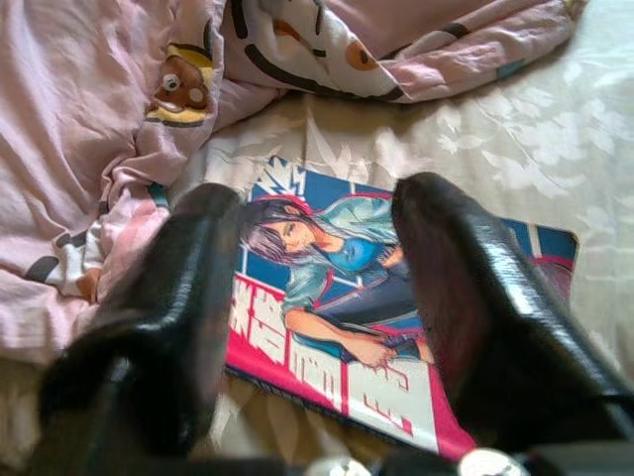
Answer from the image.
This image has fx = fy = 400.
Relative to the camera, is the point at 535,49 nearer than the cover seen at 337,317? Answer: nope
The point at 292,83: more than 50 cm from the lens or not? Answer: nope
